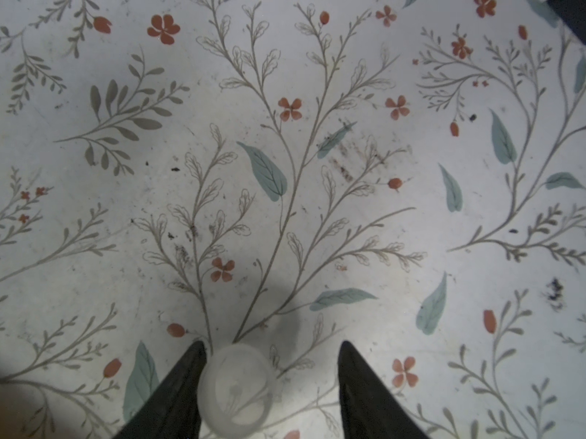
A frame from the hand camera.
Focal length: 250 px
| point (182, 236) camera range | 11.7 cm |
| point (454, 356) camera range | 13.6 cm |
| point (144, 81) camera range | 12.1 cm |
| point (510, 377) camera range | 14.0 cm |
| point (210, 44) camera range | 12.9 cm |
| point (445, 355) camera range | 13.5 cm |
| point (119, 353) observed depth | 10.7 cm |
